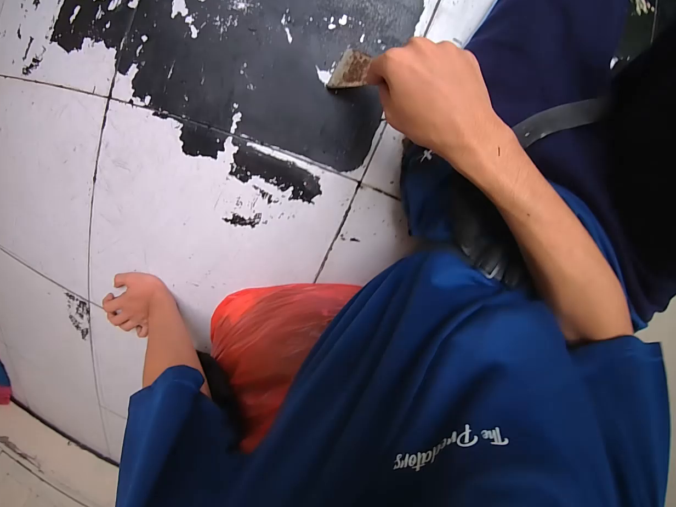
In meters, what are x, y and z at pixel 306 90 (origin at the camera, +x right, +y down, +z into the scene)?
(-0.038, -0.210, 0.396)

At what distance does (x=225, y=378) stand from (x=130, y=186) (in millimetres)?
330

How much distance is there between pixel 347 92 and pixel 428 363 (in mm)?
343

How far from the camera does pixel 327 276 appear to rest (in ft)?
1.687

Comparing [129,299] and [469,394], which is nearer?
[469,394]

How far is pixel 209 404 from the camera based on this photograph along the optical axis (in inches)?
11.58

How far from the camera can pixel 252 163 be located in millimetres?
437

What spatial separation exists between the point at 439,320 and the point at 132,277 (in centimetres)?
49.3

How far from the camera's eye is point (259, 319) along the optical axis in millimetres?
421

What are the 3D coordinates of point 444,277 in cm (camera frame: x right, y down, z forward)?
(8.8, 2.0, 26.8)

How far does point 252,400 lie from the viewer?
35.3cm

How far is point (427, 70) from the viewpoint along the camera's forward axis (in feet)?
0.665

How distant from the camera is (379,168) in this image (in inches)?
17.50

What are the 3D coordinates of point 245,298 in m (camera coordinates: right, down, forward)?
(-0.139, 0.068, 0.490)

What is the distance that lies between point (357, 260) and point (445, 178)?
22.9 centimetres

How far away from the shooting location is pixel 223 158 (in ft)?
1.419

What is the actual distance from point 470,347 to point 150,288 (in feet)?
1.549

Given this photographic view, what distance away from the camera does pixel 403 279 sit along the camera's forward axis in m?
0.283

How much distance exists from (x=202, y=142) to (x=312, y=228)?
199 mm
